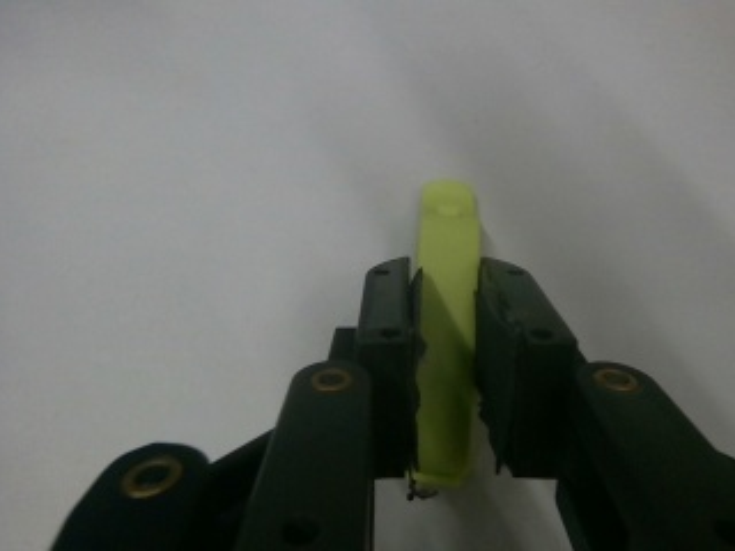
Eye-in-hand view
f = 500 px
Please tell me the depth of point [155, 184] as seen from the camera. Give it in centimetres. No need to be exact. 13cm
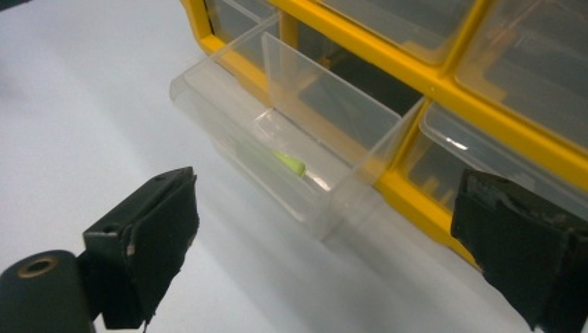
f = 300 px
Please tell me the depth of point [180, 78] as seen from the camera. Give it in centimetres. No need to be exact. 18cm
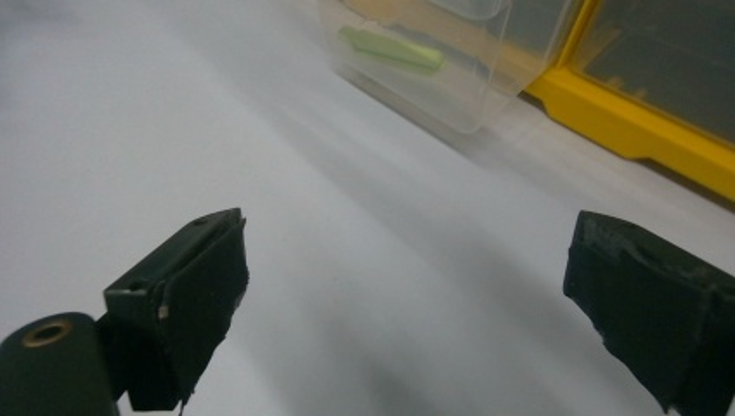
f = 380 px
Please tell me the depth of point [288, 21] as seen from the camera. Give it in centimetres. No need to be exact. 30cm
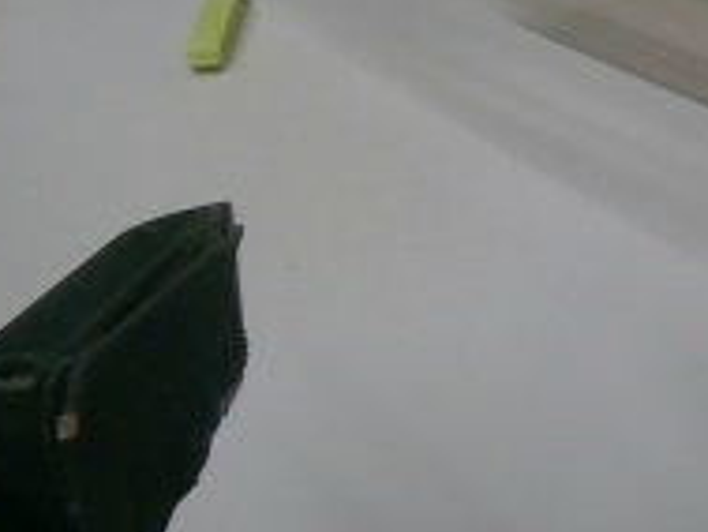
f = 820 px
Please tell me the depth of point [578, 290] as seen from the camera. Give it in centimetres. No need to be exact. 21cm
